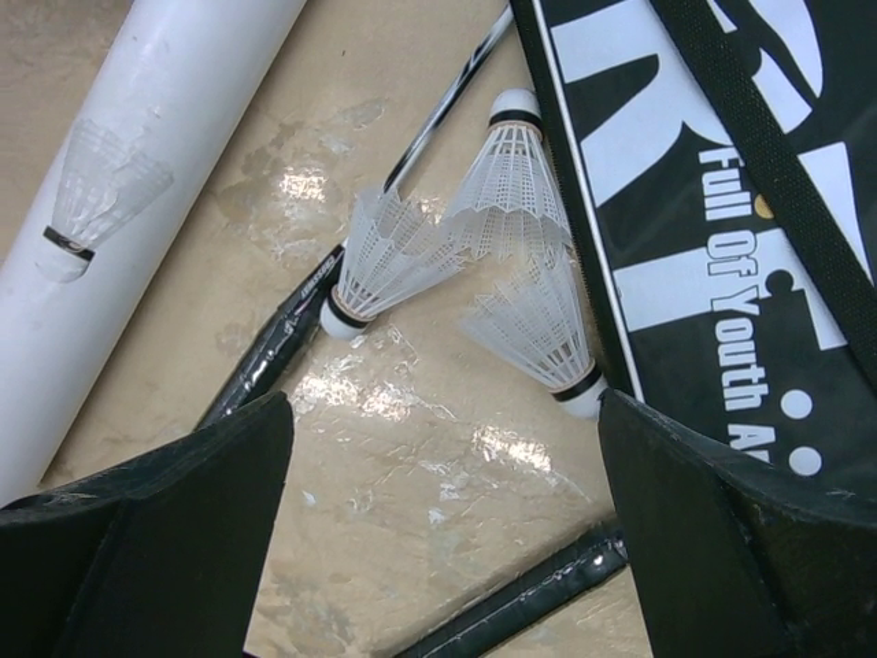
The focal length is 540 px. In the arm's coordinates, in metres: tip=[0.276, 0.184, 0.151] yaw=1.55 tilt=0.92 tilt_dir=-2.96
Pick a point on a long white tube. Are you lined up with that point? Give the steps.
Long white tube: at (187, 62)
Where the gripper would land if it went straight down: (513, 376)
Offset right in the picture ≈ -0.147 m
Offset up in the picture ≈ 0.152 m
Picture right, in the arm's axes = (cos(yaw), sin(yaw)) = (cos(1.55), sin(1.55)) = (0.021, 1.000)
Picture up, in the arm's axes = (-sin(yaw), cos(yaw)) = (-1.000, 0.021)
Move = offset right × picture right + offset up × picture up = -0.147 × (0.021, 1.000) + 0.152 × (-1.000, 0.021) = (-0.155, -0.144) m
Goal = tip + move = (0.276, 0.184) + (-0.155, -0.144) = (0.121, 0.040) m
Length of the move = √((-0.155)² + (-0.144)²) = 0.212 m
Lined up (within 0.02 m)? 0.212 ≥ 0.02, so no
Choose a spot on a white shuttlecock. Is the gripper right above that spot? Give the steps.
White shuttlecock: at (111, 181)
Where the gripper would land if it went straight down: (513, 376)
Offset right in the picture ≈ -0.192 m
Offset up in the picture ≈ 0.098 m
Picture right, in the arm's axes = (cos(yaw), sin(yaw)) = (cos(1.55), sin(1.55)) = (0.021, 1.000)
Picture up, in the arm's axes = (-sin(yaw), cos(yaw)) = (-1.000, 0.021)
Move = offset right × picture right + offset up × picture up = -0.192 × (0.021, 1.000) + 0.098 × (-1.000, 0.021) = (-0.102, -0.190) m
Goal = tip + move = (0.276, 0.184) + (-0.102, -0.190) = (0.174, -0.006) m
Length of the move = √((-0.102)² + (-0.190)²) = 0.216 m
Lined up (within 0.02 m)? 0.216 ≥ 0.02, so no
